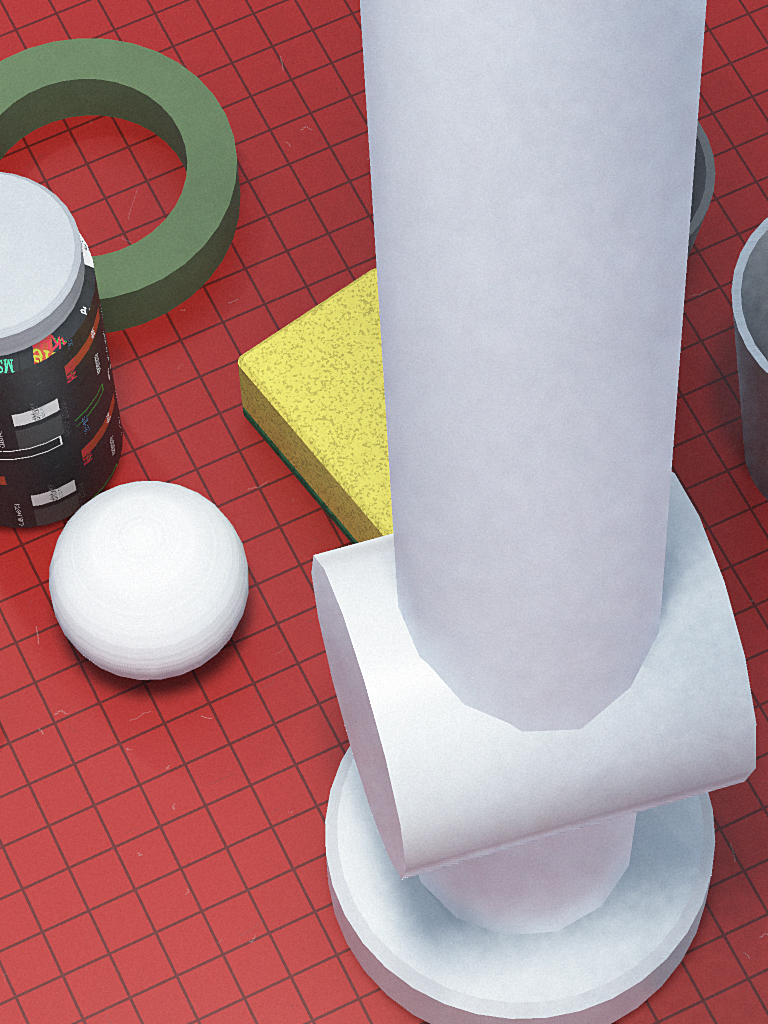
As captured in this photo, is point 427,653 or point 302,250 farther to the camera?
point 302,250

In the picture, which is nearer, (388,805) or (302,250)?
(388,805)

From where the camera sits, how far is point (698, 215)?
1121 mm

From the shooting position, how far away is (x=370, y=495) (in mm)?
1130

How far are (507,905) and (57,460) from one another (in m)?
0.222

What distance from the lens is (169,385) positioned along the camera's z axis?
1.196 m

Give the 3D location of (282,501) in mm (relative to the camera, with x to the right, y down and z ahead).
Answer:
(-35, -4, 1174)

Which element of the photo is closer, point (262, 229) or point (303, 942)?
point (303, 942)

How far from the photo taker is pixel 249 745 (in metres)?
1.133

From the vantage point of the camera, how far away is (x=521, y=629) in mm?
873

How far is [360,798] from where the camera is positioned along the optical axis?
108.6 centimetres

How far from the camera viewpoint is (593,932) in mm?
1065

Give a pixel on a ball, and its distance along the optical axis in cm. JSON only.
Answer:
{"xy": [149, 580], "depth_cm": 109.1}

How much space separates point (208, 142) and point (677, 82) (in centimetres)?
52.8

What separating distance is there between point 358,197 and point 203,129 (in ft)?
0.204

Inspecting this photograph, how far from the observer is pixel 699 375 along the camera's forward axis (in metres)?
1.195

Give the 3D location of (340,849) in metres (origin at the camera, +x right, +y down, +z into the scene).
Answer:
(-0.014, 0.108, 1.078)

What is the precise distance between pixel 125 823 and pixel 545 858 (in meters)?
0.177
